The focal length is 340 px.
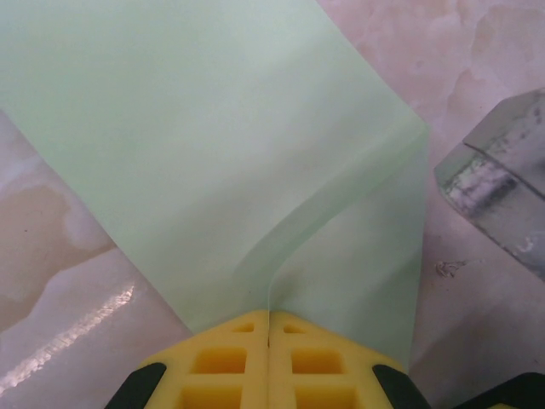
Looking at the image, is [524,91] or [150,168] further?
[524,91]

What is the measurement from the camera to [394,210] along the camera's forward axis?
0.111m

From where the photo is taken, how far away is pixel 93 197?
3.48 inches

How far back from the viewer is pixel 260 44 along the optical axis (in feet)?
0.342

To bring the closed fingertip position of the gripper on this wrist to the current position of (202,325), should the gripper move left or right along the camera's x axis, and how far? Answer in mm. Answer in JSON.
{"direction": "left", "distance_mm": 19}

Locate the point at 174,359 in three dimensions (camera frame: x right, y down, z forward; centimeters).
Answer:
(-1.8, 3.0, 6.6)

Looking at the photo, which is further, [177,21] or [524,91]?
[524,91]

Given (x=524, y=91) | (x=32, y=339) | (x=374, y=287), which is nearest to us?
(x=32, y=339)

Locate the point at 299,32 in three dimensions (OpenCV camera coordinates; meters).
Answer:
(0.010, -0.056, 0.108)

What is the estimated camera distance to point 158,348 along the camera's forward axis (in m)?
0.089

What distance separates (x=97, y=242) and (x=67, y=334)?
0.024m

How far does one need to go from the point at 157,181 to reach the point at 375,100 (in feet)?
0.247

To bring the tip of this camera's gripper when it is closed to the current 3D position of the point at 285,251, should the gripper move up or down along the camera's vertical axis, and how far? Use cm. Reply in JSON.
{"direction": "up", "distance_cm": 2.1}

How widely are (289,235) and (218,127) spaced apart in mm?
38

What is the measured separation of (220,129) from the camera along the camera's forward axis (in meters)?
0.099

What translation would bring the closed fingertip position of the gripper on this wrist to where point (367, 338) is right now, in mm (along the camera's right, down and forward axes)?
(30, 7, 10)

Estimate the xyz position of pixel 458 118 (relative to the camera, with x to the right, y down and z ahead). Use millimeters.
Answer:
(69, -32, 120)

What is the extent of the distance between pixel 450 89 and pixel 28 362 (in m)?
0.154

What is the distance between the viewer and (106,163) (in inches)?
3.54

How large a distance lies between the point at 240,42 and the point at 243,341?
3.36 inches

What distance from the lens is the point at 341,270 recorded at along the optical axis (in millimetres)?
104

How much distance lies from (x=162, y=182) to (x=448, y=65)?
4.31 inches

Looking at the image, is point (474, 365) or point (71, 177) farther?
point (474, 365)

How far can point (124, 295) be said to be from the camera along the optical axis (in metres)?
0.088

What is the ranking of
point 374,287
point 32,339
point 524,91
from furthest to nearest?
point 524,91 > point 374,287 > point 32,339

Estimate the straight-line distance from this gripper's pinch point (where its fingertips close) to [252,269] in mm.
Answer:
17

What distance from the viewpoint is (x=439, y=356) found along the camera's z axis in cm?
10.9
